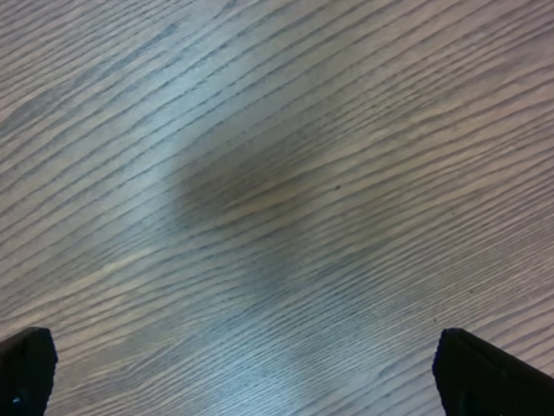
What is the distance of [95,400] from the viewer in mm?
288

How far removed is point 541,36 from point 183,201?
0.26 meters

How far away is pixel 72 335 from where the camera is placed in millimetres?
275

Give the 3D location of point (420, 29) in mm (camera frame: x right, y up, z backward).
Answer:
(91, 115, -264)

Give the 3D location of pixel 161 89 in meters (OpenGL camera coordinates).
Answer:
(-0.075, 0.076, -0.250)

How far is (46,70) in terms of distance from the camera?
239mm

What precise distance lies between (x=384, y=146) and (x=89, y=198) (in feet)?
0.66

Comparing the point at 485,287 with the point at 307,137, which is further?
the point at 485,287

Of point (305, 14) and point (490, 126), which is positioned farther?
point (490, 126)

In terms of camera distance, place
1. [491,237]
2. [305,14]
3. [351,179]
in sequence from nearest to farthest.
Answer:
1. [305,14]
2. [351,179]
3. [491,237]

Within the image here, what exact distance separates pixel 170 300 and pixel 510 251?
0.809ft

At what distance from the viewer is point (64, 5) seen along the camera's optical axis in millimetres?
233

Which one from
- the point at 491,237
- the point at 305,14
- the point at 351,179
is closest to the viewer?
the point at 305,14

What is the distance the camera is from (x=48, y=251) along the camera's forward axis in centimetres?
26.1

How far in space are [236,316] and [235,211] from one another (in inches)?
3.05

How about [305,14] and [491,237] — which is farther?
[491,237]

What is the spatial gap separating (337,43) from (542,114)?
0.487ft

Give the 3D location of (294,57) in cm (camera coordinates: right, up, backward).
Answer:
(1.0, 9.6, -25.7)

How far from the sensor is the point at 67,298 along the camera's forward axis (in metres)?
0.27

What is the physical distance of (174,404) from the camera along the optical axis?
29.6cm

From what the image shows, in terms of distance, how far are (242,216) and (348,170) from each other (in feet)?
0.26

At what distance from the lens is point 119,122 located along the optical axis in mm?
251

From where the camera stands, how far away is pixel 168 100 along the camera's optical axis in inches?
9.93
